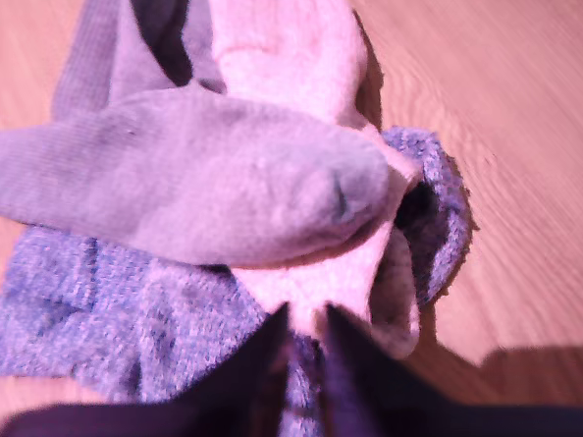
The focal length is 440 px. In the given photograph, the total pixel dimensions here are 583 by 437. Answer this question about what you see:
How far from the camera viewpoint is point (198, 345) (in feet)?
0.597

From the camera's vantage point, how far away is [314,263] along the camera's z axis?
0.485 ft

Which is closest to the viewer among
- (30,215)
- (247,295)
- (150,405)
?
(150,405)

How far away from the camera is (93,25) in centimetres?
23.8

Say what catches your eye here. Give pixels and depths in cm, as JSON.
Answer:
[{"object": "fuzzy pale pink sock", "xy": [285, 42], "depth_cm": 21.6}, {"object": "smooth grey sock", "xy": [196, 180], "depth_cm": 18.2}]

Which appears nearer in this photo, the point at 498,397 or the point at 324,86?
the point at 498,397

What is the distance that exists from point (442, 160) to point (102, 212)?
146 millimetres

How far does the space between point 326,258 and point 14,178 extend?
0.501 ft

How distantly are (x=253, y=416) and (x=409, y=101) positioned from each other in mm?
177

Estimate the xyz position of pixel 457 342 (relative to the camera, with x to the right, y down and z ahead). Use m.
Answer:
(0.067, 0.050, 0.177)

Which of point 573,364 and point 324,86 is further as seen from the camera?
point 324,86

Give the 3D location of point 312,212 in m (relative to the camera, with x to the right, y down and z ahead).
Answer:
(0.006, -0.002, 0.122)

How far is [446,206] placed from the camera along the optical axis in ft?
0.562

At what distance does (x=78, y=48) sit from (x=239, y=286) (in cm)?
15.8

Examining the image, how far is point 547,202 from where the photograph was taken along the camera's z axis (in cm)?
18.7

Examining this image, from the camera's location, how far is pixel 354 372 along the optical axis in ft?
0.291

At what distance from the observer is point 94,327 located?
0.188m

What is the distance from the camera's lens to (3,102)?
271 mm
